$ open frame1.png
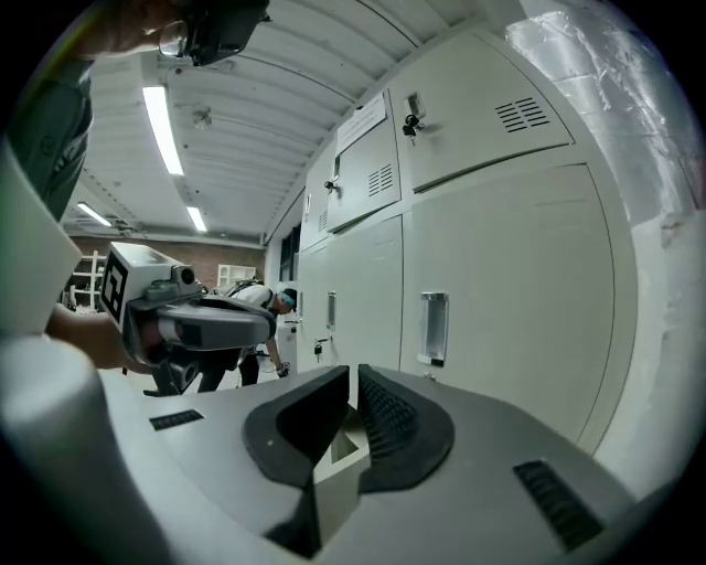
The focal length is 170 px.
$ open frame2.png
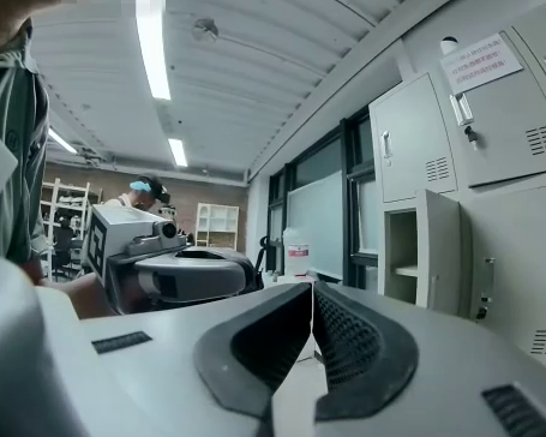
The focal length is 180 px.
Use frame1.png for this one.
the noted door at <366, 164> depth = 1.2 feet
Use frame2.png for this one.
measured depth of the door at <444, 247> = 0.8 feet
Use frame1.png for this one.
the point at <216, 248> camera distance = 12.0 feet
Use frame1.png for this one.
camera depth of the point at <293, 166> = 6.2 feet
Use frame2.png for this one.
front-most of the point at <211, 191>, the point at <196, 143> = the point at <196, 143>
